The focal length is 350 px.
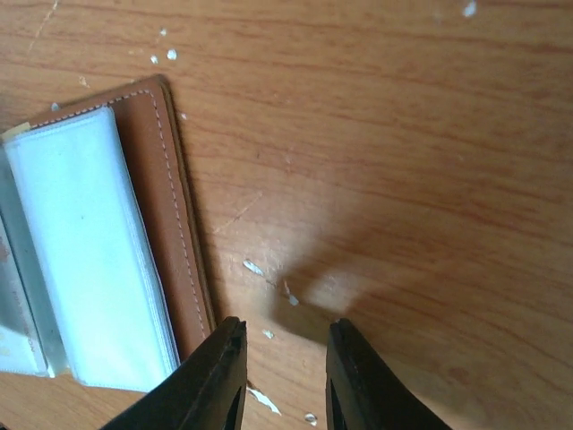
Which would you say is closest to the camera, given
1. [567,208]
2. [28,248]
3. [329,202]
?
[567,208]

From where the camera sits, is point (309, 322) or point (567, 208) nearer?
point (567, 208)

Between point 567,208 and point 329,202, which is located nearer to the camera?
point 567,208

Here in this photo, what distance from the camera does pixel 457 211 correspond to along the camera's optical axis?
0.08 meters

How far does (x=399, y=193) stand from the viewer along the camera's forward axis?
0.08m

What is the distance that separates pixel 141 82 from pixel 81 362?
0.340ft

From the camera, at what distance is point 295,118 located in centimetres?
8.7

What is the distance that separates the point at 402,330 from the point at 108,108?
10.1 centimetres

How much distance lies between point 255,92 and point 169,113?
0.03 m

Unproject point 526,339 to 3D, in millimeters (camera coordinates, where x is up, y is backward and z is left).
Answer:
(-28, -77, -53)

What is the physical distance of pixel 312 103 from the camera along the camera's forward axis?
84 millimetres

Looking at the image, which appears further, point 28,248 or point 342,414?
point 28,248

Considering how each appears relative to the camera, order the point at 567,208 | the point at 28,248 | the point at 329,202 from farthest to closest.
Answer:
the point at 28,248, the point at 329,202, the point at 567,208

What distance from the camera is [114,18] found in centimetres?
10.3

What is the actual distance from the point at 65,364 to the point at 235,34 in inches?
5.70

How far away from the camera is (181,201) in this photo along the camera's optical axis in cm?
10.4

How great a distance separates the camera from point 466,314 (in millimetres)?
81

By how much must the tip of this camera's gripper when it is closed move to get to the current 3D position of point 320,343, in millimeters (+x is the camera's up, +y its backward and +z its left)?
(-4, -4, -8)

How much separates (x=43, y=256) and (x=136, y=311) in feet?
0.15

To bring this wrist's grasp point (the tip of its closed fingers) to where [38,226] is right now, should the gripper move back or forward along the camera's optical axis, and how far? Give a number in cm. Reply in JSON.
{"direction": "forward", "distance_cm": 2.9}

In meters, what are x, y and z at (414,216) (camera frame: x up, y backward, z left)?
(-0.001, -0.080, -0.030)

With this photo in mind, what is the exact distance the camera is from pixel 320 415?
105 mm

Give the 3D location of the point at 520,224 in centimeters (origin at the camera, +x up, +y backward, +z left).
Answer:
(-0.2, -7.2, -4.9)

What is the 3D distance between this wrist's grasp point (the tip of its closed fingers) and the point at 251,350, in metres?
0.02

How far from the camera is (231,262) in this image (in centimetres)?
10.6

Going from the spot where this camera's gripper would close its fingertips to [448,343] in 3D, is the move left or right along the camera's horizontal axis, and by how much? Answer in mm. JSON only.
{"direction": "right", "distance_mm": 38}
